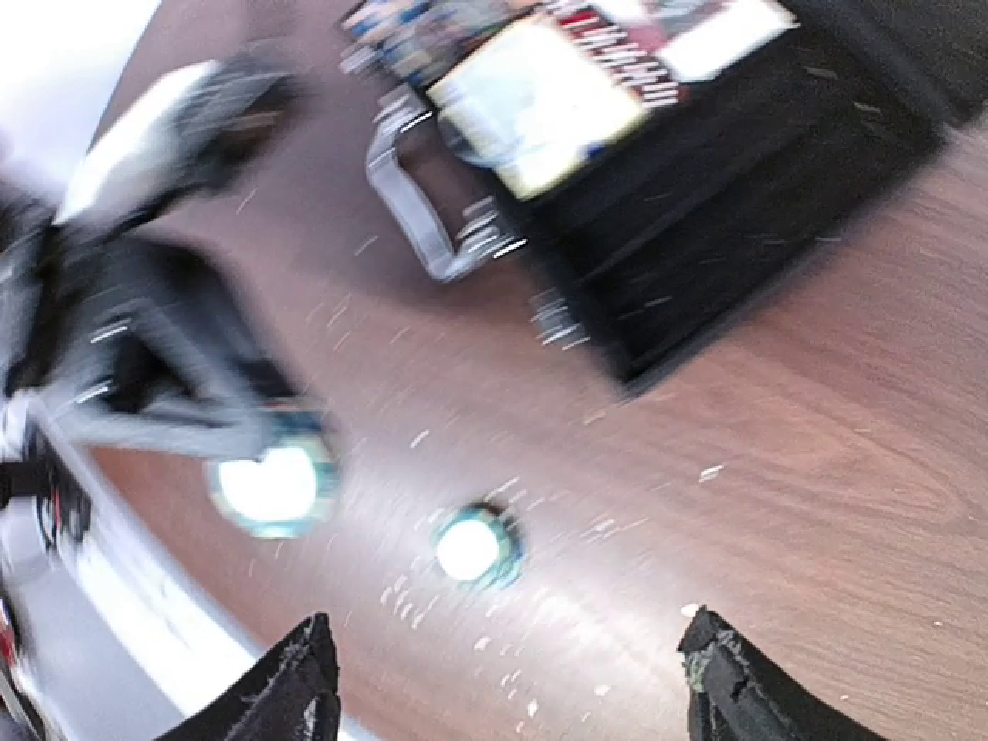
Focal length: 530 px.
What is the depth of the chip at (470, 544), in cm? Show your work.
Real size ≈ 4.4 cm
Edges: (434, 544), (522, 544)
Apparent size = 522 - 434 = 88 px
Distance from the camera = focal length · real size / apparent size = 530 · 4.4 / 88 = 26.5 cm
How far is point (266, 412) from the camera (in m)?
0.14
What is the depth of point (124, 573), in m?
0.38
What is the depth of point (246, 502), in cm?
14.5
